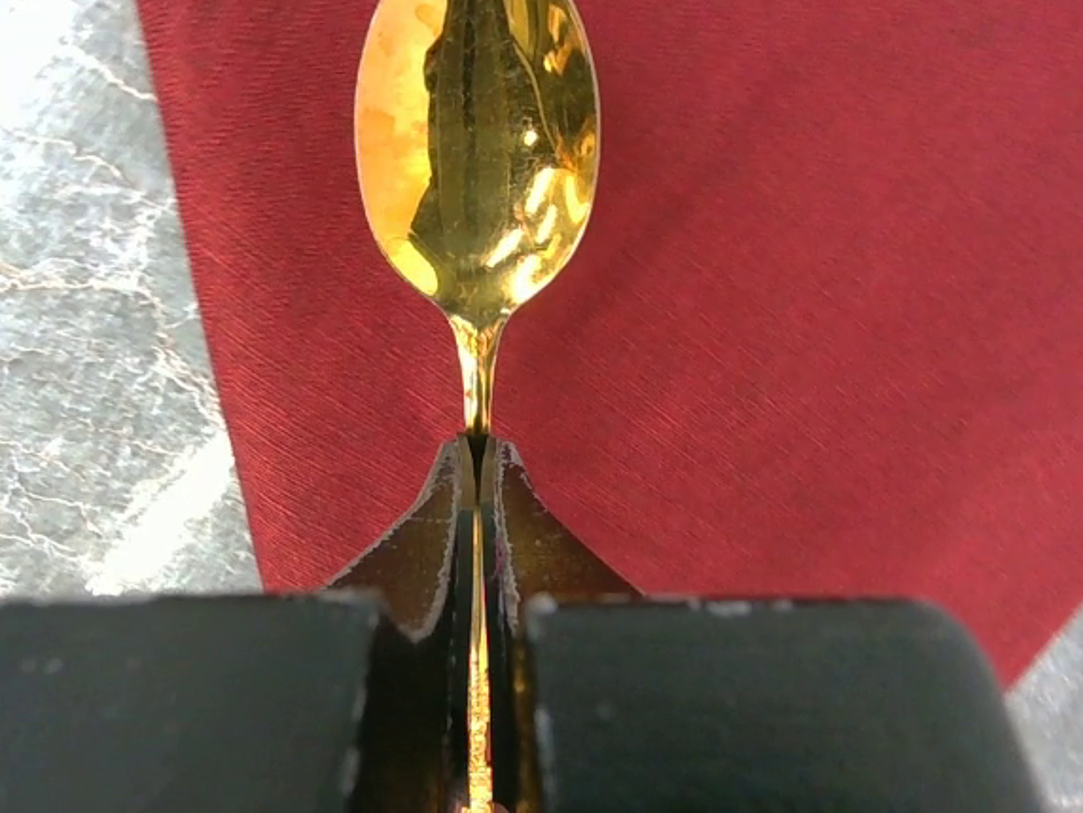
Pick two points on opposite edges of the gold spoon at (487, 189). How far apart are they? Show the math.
Actual size ~ 3.9 cm
Opposite edges: (362, 189), (593, 189)
Size in pixels = 593 - 362 = 231 px
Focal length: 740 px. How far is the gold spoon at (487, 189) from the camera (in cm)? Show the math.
Depth = focal length * actual size / size in pixels = 740 * 3.9 / 231 = 12.5 cm
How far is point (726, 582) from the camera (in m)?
0.214
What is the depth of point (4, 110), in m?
0.146
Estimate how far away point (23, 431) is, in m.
0.163
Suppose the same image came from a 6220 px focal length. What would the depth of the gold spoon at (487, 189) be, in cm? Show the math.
Depth = focal length * actual size / size in pixels = 6220 * 3.9 / 231 = 105.0 cm
